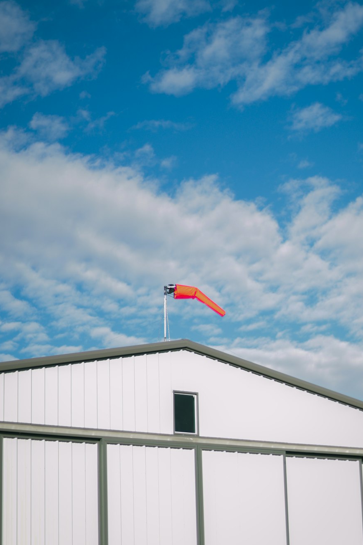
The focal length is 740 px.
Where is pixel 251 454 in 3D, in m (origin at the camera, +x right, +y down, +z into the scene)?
(1.65, 4.27, 17.31)

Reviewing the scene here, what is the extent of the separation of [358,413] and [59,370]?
837cm

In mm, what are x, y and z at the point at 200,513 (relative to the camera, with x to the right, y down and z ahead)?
(416, 5273, 16130)

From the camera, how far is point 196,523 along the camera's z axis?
16.1 metres

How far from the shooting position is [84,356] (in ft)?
50.7

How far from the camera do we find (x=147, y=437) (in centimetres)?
1585

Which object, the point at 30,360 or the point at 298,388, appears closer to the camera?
the point at 30,360

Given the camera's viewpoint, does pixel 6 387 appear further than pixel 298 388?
No

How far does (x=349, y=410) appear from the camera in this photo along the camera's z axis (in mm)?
19075

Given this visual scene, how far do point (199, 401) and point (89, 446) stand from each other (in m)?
3.00

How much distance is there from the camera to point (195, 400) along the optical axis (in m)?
16.9

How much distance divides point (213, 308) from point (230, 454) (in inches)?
299

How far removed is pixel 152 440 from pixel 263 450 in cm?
308

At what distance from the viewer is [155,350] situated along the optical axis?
1660 centimetres

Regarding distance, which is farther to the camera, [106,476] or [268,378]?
[268,378]

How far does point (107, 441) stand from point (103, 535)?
6.00ft

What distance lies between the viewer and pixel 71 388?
15.2m

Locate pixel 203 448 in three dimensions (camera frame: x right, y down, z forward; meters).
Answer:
(0.49, 3.94, 16.55)

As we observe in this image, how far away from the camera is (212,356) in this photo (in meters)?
17.5

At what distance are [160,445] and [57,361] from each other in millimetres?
2974

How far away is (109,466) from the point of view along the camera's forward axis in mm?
15210
